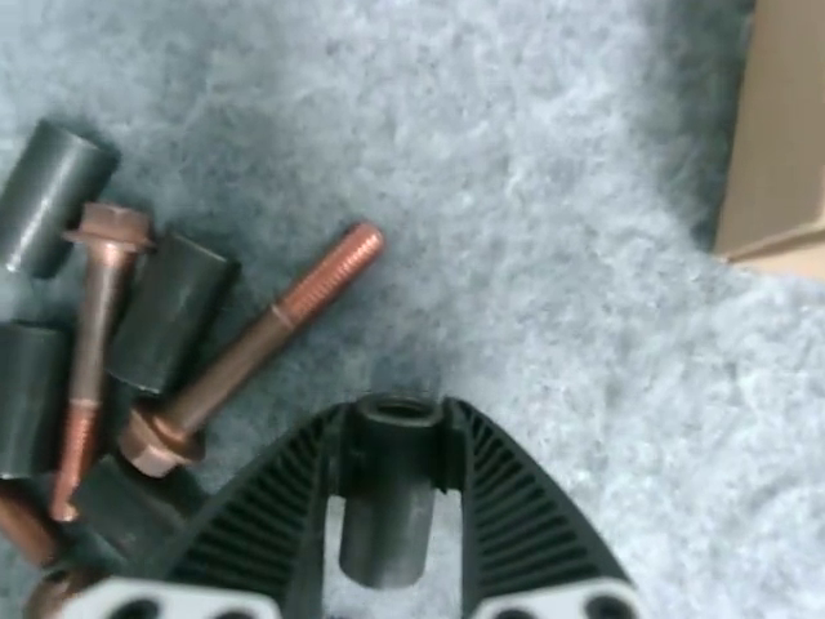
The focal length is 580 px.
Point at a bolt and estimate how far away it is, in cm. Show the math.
Position in the image: (259, 343)
Edges: (130, 462), (358, 275)
Apparent size = √((358 - 130)² + (462 - 275)²) = 295 px
True size ≈ 6.3 cm
Distance from the camera = focal length × true size / apparent size = 580 × 6.3 / 295 = 12.4 cm
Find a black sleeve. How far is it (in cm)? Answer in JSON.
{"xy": [388, 497], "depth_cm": 11.1}
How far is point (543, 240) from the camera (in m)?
0.133
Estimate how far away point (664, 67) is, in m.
0.133
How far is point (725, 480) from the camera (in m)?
0.129
